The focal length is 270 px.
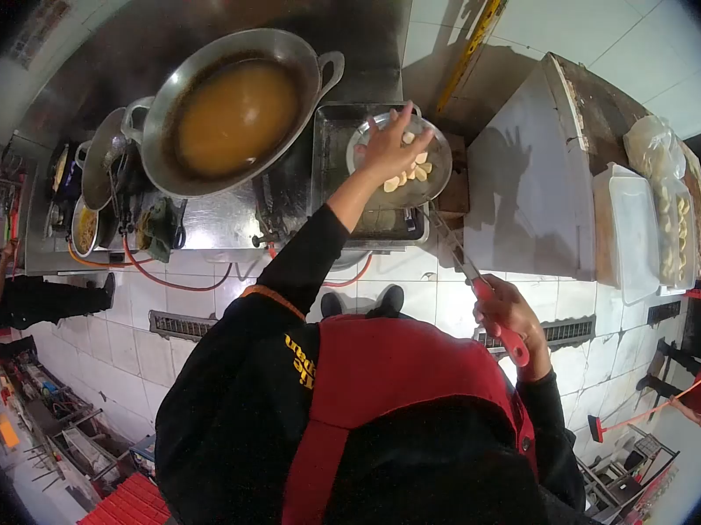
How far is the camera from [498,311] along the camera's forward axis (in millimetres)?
340

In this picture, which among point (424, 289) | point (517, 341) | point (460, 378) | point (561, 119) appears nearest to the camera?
point (460, 378)

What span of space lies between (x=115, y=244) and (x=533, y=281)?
204.1 centimetres

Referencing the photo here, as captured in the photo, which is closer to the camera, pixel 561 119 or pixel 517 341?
pixel 517 341

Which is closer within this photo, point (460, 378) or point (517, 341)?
point (460, 378)

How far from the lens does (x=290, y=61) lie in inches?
18.75

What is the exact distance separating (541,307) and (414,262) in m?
0.873

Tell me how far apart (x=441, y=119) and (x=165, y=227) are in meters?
1.231

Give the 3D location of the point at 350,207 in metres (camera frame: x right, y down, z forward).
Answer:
(-0.001, -0.073, 0.356)

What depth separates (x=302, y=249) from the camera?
14.17 inches

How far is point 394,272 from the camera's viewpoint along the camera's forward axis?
1.308 meters

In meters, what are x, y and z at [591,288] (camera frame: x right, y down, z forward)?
(1.634, 0.175, 1.279)

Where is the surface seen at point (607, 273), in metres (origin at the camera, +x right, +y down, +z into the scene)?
(0.474, 0.020, 0.329)

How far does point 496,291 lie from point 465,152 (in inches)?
37.97

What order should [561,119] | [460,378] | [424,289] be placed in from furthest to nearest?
[424,289], [561,119], [460,378]

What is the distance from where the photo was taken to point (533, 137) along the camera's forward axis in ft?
1.791

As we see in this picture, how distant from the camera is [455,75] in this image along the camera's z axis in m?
0.723

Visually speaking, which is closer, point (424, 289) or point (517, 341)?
point (517, 341)

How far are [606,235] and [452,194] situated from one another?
0.808 m

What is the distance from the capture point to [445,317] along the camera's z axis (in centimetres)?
133.0

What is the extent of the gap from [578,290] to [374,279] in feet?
4.413

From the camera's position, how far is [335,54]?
40.1 cm

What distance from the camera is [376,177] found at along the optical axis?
350 mm
